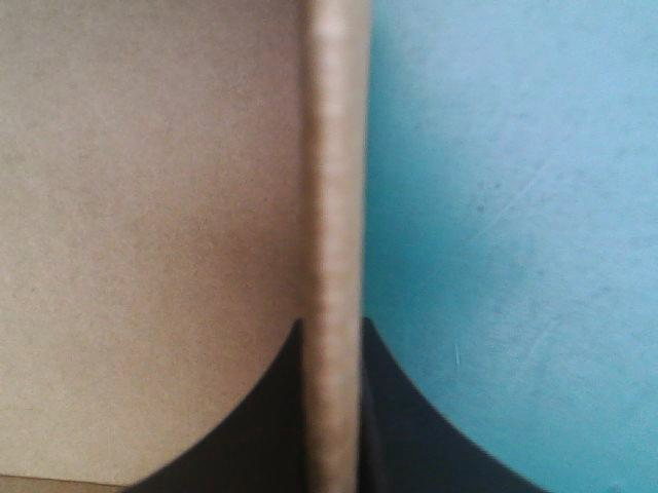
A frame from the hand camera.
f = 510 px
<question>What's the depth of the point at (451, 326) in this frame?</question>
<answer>Somewhere near 19.0 cm.</answer>
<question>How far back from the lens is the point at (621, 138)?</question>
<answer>Close to 16.9 cm.</answer>
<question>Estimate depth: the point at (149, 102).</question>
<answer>It's 17.8 cm away.</answer>
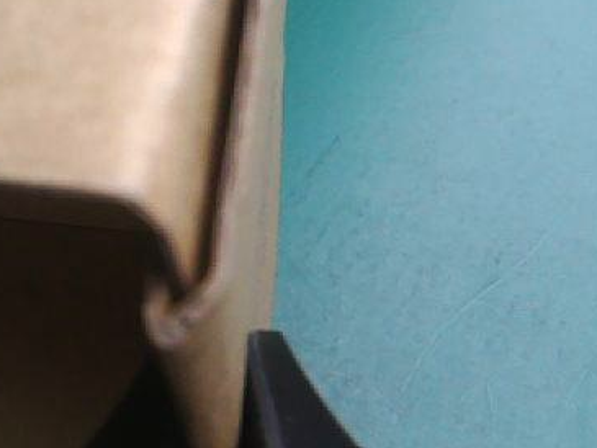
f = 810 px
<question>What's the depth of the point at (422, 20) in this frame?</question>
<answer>Somewhere near 38.7 cm.</answer>
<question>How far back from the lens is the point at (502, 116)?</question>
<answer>Close to 36.0 cm.</answer>
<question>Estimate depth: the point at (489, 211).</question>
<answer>It's 33.4 cm away.</answer>
